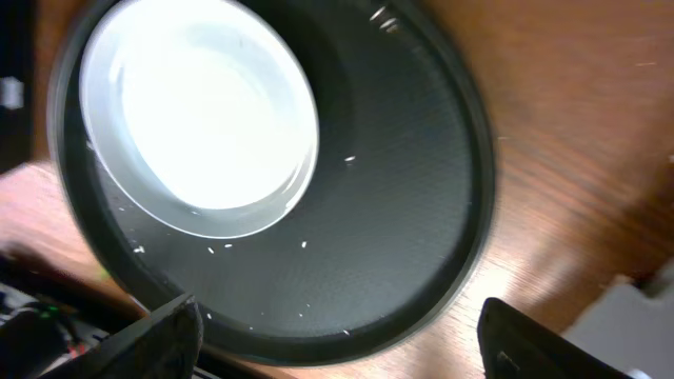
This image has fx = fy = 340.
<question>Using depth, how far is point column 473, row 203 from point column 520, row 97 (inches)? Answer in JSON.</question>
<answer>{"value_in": 3.3}</answer>
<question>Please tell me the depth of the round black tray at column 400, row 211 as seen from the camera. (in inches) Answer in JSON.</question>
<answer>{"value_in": 11.0}</answer>
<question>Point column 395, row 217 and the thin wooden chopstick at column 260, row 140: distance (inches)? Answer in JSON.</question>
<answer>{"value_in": null}</answer>
